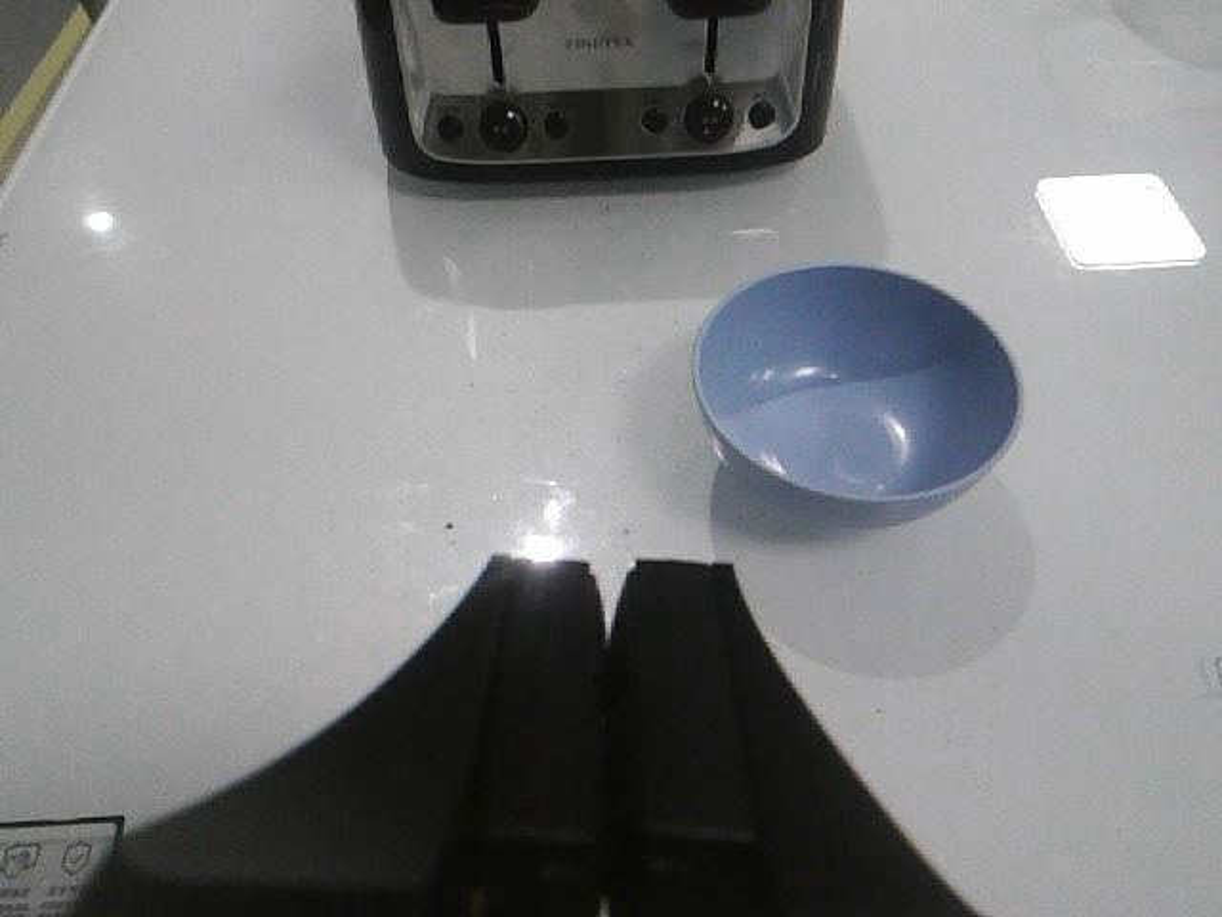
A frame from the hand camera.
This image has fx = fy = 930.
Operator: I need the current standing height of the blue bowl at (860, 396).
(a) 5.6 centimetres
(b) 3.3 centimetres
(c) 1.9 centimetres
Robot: (a)
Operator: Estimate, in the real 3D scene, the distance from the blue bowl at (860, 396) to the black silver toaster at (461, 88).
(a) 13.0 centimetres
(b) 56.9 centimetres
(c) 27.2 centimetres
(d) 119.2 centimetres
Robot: (c)
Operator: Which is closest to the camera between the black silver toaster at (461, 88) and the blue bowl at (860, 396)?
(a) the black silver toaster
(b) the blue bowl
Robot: (b)
